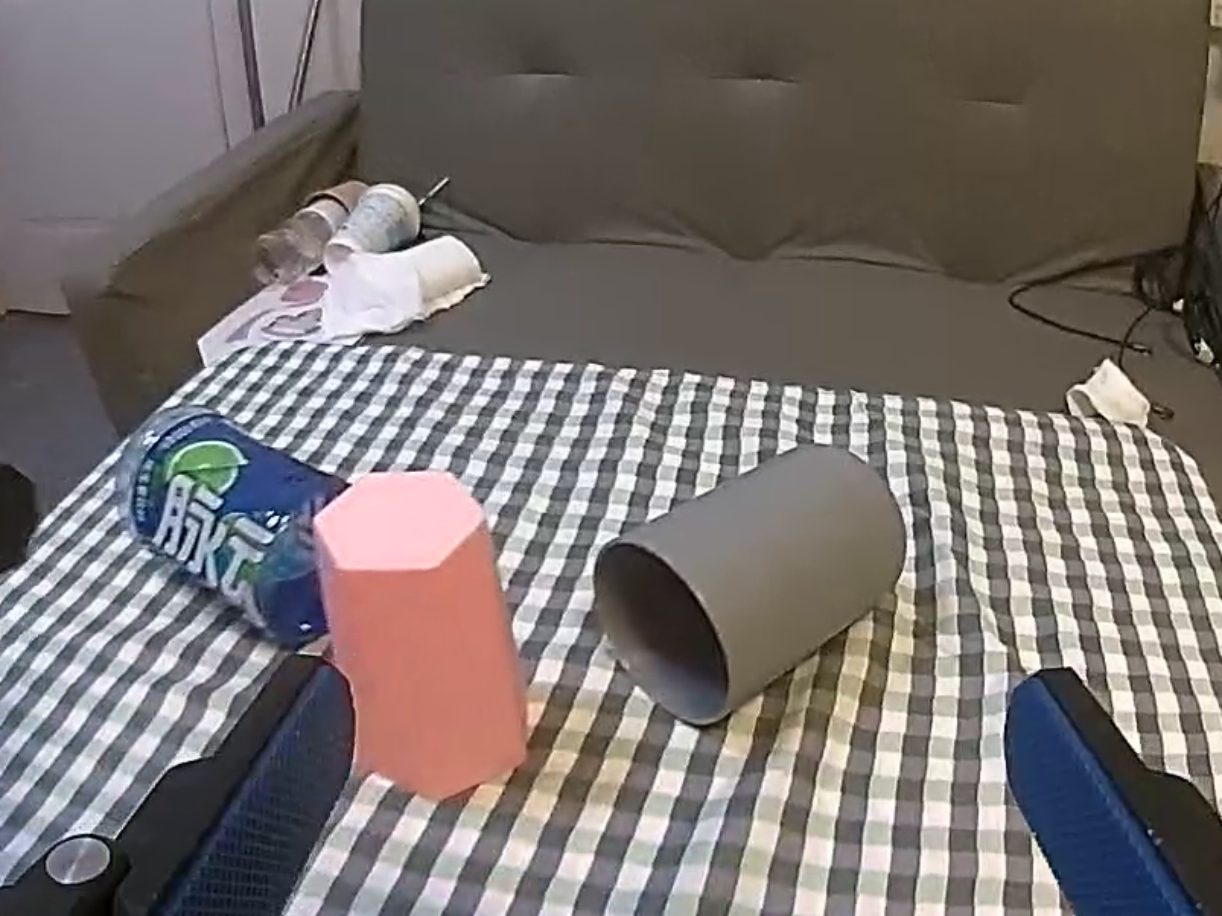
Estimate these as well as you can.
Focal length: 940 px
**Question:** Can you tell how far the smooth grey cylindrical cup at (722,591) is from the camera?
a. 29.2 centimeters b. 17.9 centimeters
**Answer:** a.

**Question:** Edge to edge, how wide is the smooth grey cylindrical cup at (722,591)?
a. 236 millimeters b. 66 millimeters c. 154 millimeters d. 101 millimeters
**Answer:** b.

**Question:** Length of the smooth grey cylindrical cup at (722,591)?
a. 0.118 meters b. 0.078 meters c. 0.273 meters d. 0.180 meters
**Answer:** a.

